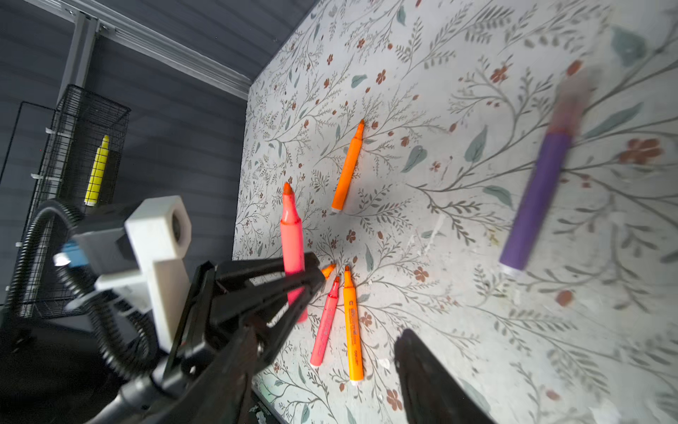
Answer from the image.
**Which of these two is closer to the gripper's fingertips: the purple pen near column 573, row 93 or the orange pen near column 356, row 143?**
purple pen

**Need to move the gripper away from the pink pen near column 333, row 298 — which way sideways should it go?**
left

**Imagine the robot picked up the pink pen near column 333, row 298 and placed it at the purple pen near column 573, row 93. Would it have moved the object closer to the camera or farther from the camera?**
closer

**To head to the purple pen near column 573, row 93, should the pink pen near column 333, row 298 move down or up in the image?**
up

